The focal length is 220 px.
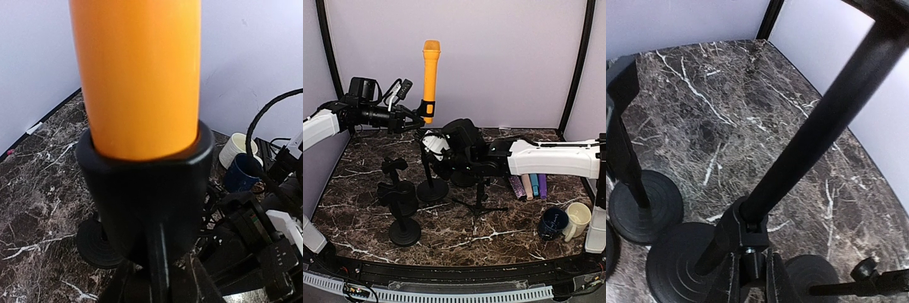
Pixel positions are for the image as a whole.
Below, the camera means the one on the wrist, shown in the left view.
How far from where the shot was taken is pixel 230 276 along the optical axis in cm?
15.0

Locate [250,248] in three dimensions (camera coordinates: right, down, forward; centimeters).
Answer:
(7.7, 7.6, 14.6)

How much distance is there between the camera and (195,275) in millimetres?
65

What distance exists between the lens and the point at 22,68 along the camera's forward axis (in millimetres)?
468

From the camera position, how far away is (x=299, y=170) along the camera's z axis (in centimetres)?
18.3

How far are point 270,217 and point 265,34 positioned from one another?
65.2 centimetres

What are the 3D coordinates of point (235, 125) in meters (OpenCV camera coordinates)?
(0.326, -0.100, 0.799)

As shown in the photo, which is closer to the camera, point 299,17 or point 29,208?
point 29,208

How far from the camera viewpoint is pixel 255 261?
144 millimetres

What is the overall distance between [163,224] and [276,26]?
742mm

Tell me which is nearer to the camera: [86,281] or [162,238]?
[162,238]

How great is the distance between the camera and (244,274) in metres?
0.145

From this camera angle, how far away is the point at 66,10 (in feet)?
1.735

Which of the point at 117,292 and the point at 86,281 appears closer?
the point at 117,292

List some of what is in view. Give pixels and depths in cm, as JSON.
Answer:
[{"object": "orange microphone", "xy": [136, 76], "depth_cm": 4.3}]

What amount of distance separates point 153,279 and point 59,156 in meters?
0.522

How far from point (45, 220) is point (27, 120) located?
32.9cm

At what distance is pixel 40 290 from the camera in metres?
0.289
